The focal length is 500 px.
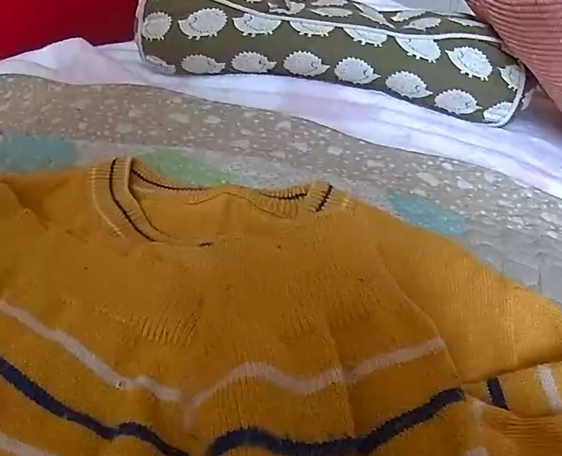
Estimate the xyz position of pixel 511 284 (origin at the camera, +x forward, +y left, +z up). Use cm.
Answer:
(21.0, -10.4, -2.1)

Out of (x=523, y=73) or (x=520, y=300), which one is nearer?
(x=520, y=300)

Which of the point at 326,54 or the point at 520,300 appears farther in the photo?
the point at 326,54

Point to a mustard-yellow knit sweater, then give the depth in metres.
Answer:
(211, 322), 0.163 metres

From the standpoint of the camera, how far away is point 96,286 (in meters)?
0.181

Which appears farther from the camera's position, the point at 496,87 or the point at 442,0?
the point at 442,0

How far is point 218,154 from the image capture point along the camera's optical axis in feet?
1.095

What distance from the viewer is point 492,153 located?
1.366ft

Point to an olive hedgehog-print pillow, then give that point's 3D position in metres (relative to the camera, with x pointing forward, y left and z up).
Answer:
(332, 42), at (0.472, -0.049, 0.185)

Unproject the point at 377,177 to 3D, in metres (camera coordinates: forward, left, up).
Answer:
(0.332, -0.063, 0.035)

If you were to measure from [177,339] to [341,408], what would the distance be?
6.0 centimetres

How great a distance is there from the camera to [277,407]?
0.130 metres

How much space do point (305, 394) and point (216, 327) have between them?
0.041 metres

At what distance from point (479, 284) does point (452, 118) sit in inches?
12.47

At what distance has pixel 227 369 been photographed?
14.4cm

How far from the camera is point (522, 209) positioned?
12.98 inches

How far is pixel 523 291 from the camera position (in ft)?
0.675

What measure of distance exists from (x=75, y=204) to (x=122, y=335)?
0.125 m

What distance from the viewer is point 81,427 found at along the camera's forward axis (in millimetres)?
132
